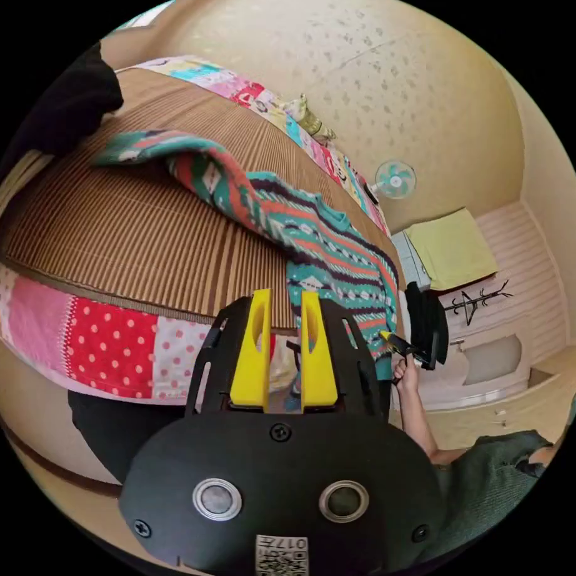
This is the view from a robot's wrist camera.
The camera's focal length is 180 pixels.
which farther the point at (425,396) or the point at (342,147): point at (425,396)
further back: the point at (344,156) or the point at (185,275): point at (344,156)
Euclidean the point at (185,275)–the point at (413,248) (metres): 2.64
real distance the point at (425,396) to the point at (428,183) (metres): 2.74
the point at (413,248) z distance from camera (metres): 2.03
point-to-point distance the point at (342,147)–the point at (344,156) (metres): 0.09
the point at (434,218) depth from viewpoint (metres): 1.91
the point at (428,183) camera distance (metres): 1.47
